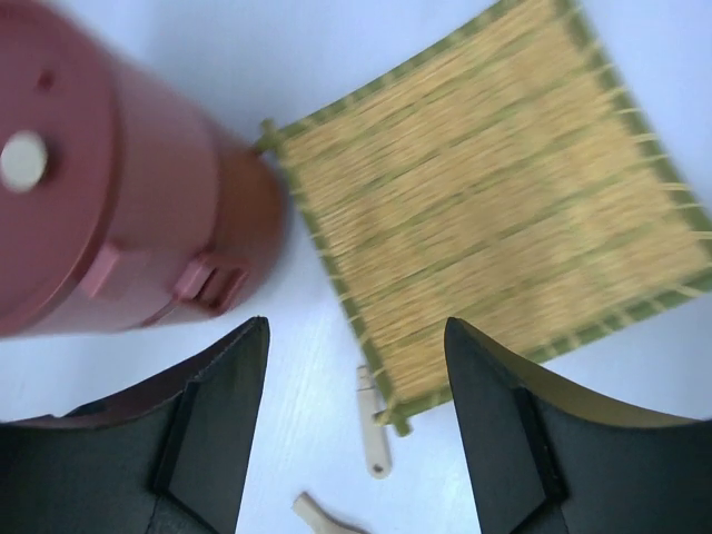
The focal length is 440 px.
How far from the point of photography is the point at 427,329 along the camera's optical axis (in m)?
0.278

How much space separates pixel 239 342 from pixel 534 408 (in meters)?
0.077

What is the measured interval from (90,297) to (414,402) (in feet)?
0.600

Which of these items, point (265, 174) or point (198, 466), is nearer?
point (198, 466)

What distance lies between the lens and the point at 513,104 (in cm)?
27.2

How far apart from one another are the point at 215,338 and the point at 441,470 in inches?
7.21

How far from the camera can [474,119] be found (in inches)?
10.98

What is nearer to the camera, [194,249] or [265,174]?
[194,249]

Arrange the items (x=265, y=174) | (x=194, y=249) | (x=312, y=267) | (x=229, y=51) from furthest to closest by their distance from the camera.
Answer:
(x=229, y=51), (x=312, y=267), (x=265, y=174), (x=194, y=249)

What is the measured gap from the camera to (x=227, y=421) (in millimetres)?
106

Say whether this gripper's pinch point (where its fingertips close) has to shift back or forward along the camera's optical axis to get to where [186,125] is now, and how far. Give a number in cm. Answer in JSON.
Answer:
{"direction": "forward", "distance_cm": 5.6}

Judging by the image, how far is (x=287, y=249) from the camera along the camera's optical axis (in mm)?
312

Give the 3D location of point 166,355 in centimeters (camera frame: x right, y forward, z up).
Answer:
(-14.9, 33.3, -6.4)

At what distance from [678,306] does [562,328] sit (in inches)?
2.36

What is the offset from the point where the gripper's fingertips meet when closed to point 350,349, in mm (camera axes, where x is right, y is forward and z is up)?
(-5, 147, -34)

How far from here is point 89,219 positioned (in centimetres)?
16.2

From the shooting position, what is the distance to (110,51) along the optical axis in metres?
0.179

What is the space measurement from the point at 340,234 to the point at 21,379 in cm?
30.8

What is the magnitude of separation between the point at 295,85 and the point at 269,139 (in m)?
0.055

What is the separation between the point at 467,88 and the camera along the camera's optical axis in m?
0.280

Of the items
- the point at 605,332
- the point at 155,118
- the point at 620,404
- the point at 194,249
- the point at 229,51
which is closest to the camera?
the point at 620,404

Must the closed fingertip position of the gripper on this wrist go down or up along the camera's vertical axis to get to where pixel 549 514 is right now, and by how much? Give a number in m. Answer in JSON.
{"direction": "down", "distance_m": 0.021}

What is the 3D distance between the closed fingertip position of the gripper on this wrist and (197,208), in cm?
10.6

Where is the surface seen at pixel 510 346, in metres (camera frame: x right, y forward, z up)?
(0.091, 0.264, -0.045)

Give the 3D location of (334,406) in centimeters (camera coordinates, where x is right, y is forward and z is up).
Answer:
(-1.8, 29.6, -9.2)

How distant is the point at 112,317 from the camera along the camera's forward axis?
0.644ft

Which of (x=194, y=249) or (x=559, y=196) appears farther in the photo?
(x=559, y=196)
